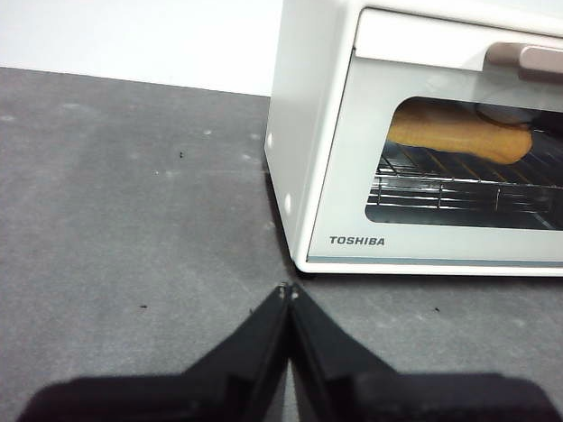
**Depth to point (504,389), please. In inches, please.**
2in.

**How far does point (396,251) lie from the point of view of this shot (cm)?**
30cm.

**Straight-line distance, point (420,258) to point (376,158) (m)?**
0.10m.

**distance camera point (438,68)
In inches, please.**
9in.

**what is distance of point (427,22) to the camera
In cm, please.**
21cm.

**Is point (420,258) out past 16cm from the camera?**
Yes.

